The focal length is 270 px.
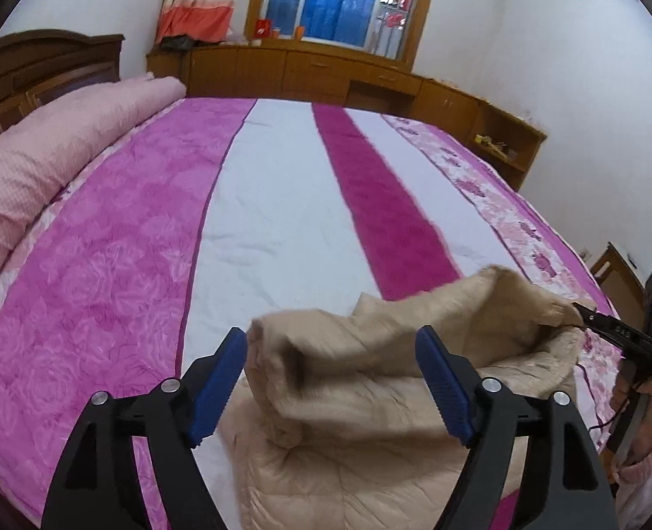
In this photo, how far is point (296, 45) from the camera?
1.617m

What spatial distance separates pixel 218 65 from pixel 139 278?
198.0 centimetres

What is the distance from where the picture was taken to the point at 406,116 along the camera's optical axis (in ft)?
6.633

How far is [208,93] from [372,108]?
1.378m

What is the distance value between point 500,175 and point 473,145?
35.2cm

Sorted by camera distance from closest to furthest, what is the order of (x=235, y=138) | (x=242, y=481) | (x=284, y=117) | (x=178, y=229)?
1. (x=242, y=481)
2. (x=178, y=229)
3. (x=235, y=138)
4. (x=284, y=117)

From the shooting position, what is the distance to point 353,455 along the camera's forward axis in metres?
0.199

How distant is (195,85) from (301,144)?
158.8 centimetres

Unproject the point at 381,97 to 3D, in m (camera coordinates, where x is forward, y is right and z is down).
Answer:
(1.970, 0.475, -1.442)

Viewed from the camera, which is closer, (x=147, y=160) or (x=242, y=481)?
(x=242, y=481)

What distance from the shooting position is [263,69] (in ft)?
5.223

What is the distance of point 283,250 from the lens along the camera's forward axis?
1.426 ft

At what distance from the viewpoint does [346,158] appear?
74.1 cm

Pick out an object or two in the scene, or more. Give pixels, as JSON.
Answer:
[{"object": "beige padded jacket", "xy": [376, 436]}]

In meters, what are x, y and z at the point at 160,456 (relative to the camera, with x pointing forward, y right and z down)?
(0.042, -0.039, 0.045)

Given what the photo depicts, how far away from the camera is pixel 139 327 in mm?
289

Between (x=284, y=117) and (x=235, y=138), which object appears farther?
(x=284, y=117)

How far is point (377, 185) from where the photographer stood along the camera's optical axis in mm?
646
